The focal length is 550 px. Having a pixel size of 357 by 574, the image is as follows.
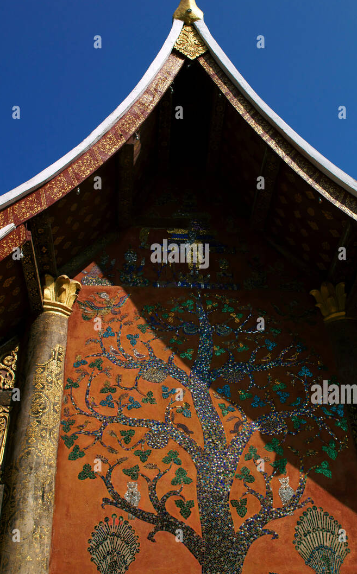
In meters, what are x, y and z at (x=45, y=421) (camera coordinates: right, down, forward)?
(-1.01, 1.02, 4.22)

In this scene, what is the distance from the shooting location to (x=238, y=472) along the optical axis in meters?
4.19

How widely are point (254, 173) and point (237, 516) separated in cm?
321

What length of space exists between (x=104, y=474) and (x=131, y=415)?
1.67 feet

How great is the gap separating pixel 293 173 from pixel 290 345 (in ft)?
5.07

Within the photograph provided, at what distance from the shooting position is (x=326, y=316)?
5.12 m

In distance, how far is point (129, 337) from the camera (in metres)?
4.87

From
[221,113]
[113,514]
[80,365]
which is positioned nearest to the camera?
[113,514]

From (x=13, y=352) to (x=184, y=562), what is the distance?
2.15 metres

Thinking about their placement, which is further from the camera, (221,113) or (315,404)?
(221,113)

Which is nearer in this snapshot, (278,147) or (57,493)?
(57,493)

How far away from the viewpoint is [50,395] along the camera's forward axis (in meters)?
4.35

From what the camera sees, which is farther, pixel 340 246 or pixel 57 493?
pixel 340 246

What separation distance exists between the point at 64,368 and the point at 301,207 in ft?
8.51

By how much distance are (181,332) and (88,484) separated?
60.4 inches

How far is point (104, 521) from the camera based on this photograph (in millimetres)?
3917

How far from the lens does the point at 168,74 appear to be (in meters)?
5.34

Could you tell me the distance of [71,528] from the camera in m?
3.87

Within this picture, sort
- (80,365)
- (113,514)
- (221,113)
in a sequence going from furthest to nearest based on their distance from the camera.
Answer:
1. (221,113)
2. (80,365)
3. (113,514)

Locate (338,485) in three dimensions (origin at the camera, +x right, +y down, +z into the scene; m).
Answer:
(1.21, 1.51, 4.20)

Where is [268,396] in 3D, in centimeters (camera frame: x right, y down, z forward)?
(75, 92, 462)

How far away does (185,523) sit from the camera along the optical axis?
3950mm

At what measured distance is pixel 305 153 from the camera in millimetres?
4760
